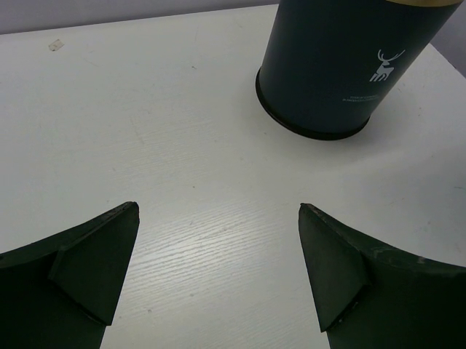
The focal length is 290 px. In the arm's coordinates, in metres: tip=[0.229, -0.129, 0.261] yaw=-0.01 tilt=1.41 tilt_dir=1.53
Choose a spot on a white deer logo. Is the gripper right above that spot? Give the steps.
White deer logo: at (384, 70)
Spot straight below the gripper: (195, 288)
Error right in the picture ≈ 0.230 m
Error up in the picture ≈ 0.255 m
Picture right, in the arm's axes = (cos(yaw), sin(yaw)) = (cos(-0.01), sin(-0.01)) = (1.000, -0.010)
Picture up, in the arm's axes = (-sin(yaw), cos(yaw)) = (0.010, 1.000)
Move = error right × picture right + error up × picture up = 0.230 × (1.000, -0.010) + 0.255 × (0.010, 1.000) = (0.233, 0.253) m
Goal = tip + move = (0.229, -0.129) + (0.233, 0.253) = (0.462, 0.124) m
Distance to move = √(0.233² + 0.253²) = 0.344 m
Lined up (within 0.02 m)? 0.344 ≥ 0.02, so no
